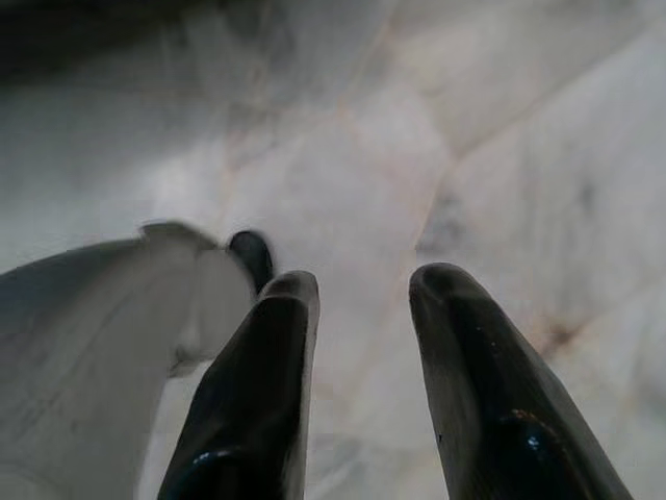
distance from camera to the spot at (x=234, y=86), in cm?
approximately 57 cm
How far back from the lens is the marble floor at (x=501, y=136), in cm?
approximately 59 cm
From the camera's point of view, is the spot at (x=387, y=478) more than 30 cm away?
yes
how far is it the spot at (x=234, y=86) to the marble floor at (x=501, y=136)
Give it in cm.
approximately 38 cm
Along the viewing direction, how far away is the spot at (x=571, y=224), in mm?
approximately 600 mm
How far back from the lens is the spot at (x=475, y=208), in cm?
approximately 60 cm
